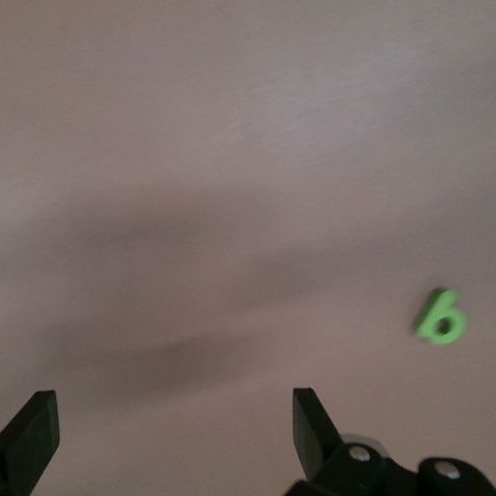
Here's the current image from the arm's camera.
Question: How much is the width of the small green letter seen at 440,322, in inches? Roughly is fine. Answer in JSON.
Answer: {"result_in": 1}

